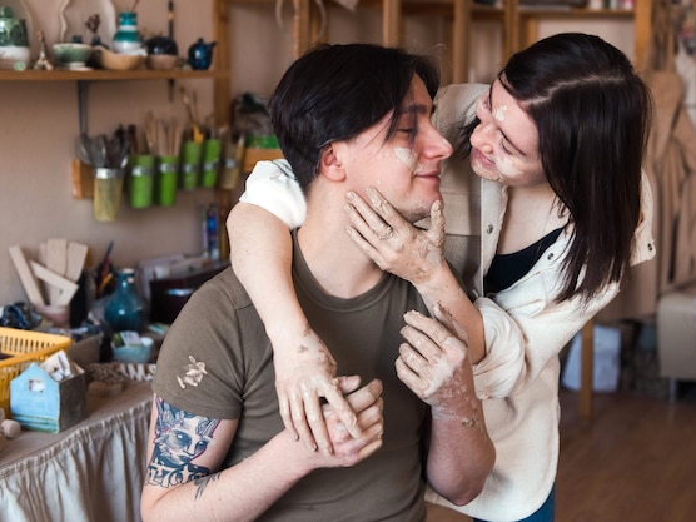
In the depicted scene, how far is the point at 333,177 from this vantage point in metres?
1.56

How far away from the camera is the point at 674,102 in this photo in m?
4.54

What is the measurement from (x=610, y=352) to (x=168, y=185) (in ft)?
7.78

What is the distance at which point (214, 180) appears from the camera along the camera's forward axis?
11.1 feet

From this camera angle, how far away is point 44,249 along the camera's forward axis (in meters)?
2.85

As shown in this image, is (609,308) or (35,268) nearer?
(35,268)

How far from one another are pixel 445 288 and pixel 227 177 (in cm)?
207

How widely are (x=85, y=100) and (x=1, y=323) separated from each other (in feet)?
2.40

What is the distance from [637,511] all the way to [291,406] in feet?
8.08

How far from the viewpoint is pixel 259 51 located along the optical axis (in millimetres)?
3734

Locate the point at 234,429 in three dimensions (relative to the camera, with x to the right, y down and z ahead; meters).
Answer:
(-0.16, 0.24, 1.51)

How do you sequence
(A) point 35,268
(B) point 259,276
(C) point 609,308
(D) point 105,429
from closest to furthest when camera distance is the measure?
(B) point 259,276, (D) point 105,429, (A) point 35,268, (C) point 609,308

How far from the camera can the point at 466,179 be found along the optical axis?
6.13 ft

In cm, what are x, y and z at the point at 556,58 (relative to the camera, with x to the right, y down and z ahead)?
(32, -31, 160)

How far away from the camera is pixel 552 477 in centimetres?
192

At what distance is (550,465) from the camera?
6.31 feet

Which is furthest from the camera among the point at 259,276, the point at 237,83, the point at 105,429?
the point at 237,83

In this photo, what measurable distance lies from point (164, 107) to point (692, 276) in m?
2.44

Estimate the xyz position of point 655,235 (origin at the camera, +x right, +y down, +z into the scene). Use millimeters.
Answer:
(1311, -107, 4474)

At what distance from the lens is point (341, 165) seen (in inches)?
60.9

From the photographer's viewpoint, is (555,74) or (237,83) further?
(237,83)

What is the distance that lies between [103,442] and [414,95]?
1.13 metres

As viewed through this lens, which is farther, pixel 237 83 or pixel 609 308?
pixel 609 308
